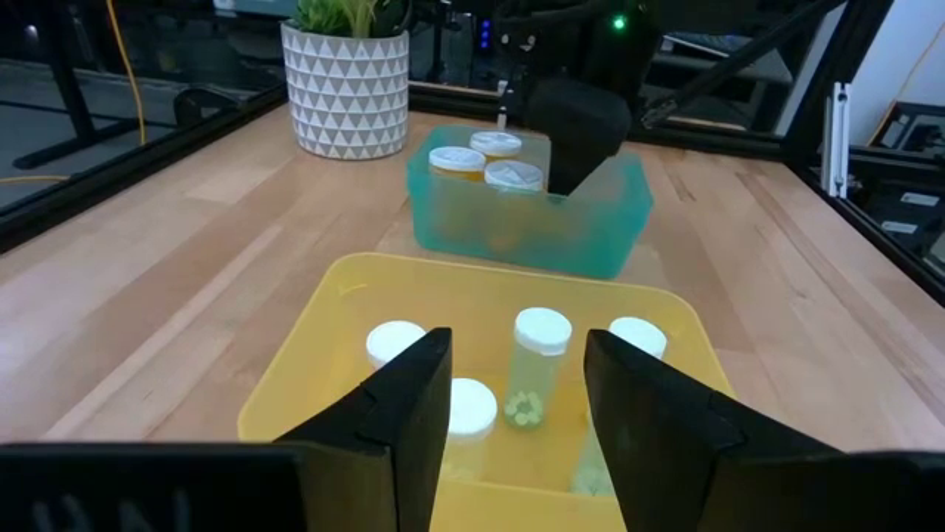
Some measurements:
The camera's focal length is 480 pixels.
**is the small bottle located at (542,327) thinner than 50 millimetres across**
yes

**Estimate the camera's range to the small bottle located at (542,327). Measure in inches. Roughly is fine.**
I'd estimate 9 inches.

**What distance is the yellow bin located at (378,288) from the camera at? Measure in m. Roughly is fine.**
Maybe 0.26 metres.

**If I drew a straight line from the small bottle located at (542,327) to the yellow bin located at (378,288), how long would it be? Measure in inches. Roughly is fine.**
4 inches

